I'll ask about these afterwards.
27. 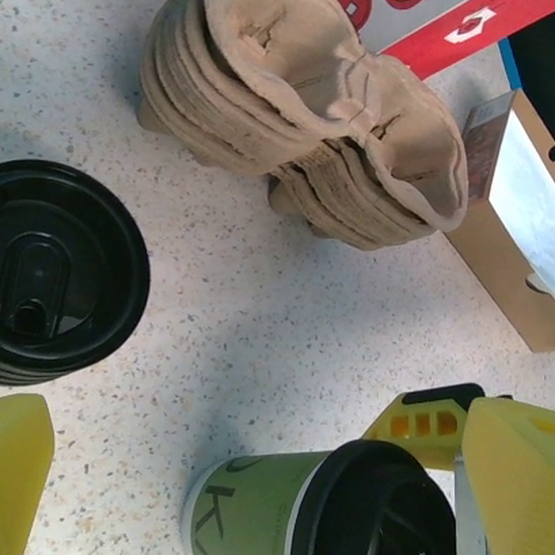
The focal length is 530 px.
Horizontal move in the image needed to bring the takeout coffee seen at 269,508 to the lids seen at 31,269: left.
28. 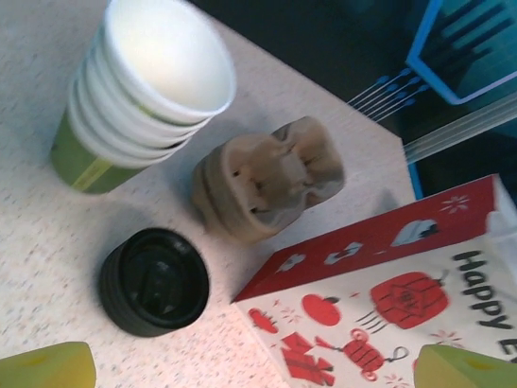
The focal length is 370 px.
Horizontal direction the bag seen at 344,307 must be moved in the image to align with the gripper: left.
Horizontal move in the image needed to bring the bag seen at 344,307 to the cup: left.
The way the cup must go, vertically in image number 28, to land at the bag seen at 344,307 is down.
